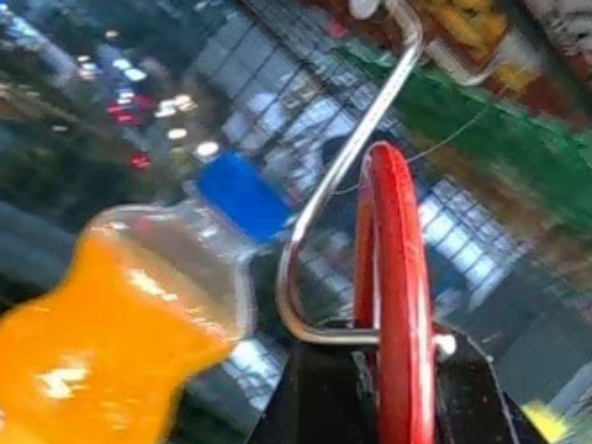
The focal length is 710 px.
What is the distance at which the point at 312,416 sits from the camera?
69 mm

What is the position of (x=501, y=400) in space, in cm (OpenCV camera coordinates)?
(2.2, 1.9, 7.3)

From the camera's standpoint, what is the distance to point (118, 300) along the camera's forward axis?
0.678 ft

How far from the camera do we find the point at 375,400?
72 millimetres

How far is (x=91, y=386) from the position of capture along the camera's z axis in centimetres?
21.2

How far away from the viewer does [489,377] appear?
7.5 centimetres

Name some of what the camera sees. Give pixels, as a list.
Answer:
- red bottle opener [391,307]
- wire hook [332,179]

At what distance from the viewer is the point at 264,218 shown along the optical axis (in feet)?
0.725

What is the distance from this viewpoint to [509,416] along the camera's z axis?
7.0cm

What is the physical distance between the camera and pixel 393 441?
0.209ft
